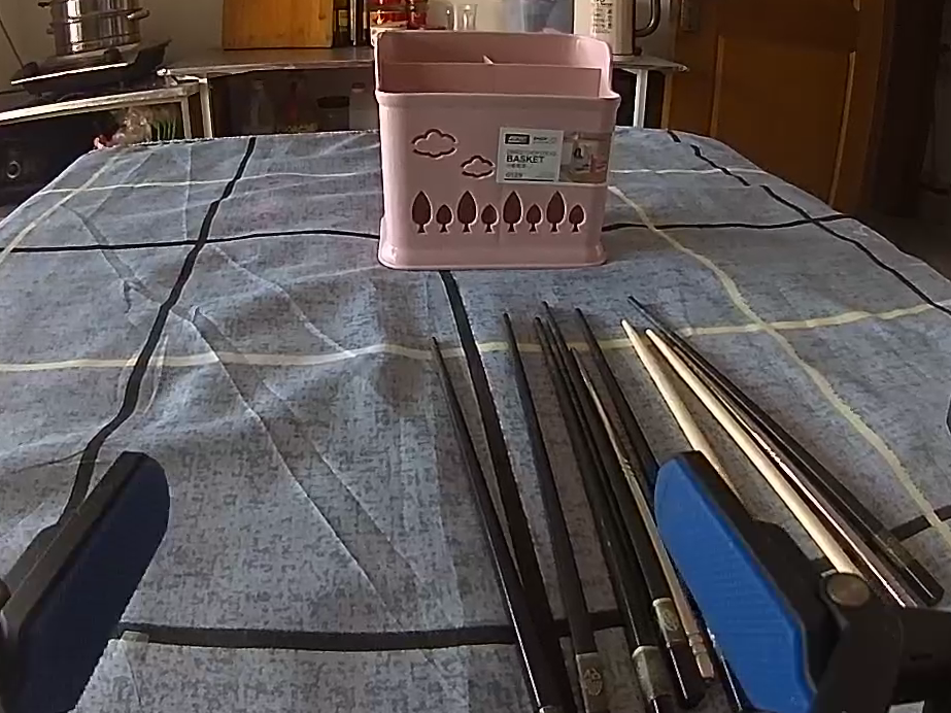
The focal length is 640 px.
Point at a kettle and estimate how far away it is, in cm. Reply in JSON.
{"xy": [607, 17], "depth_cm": 130.8}
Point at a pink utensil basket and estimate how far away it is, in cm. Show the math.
Position in the image: (499, 128)
Edges: (381, 149), (609, 149)
Size in pixels = 609 - 381 = 228 px
True size: about 13.9 cm
Depth = focal length * true size / size in pixels = 640 * 13.9 / 228 = 39.0 cm
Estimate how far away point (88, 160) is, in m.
0.67
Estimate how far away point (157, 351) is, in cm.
30.4
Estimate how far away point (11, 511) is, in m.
0.20
